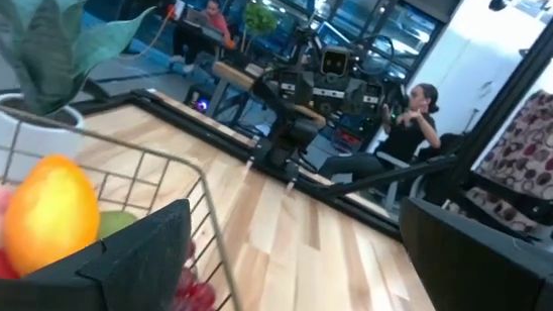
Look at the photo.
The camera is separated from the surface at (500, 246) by 7.1 cm.
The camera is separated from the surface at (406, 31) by 401.8 cm.
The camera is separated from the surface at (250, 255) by 45.9 cm.
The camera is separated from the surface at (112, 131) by 58.0 cm.
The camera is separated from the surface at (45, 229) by 19.6 cm.
